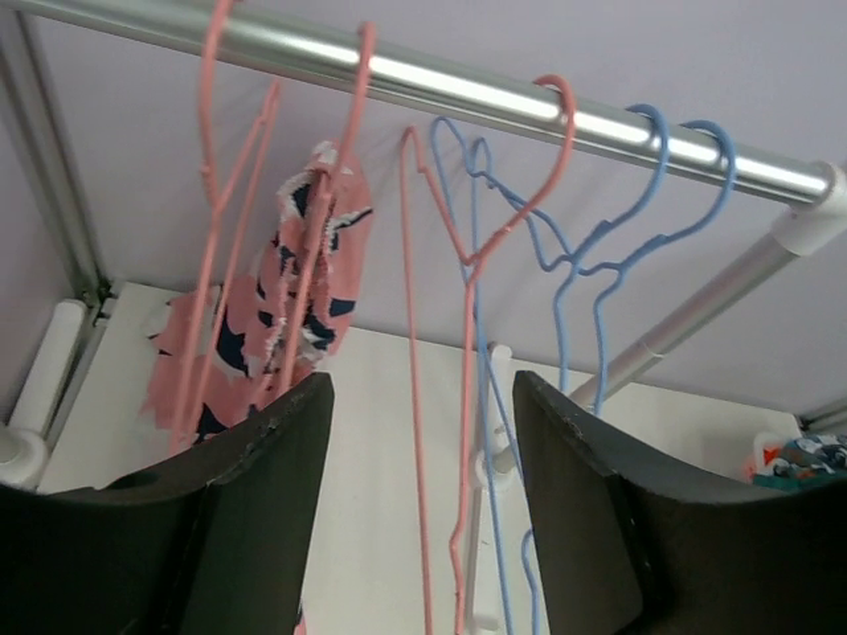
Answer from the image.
**Is the silver rail at (463, 86) at a distance of less than 2 in from the tips of the gripper fingers?
A) No
B) Yes**
A)

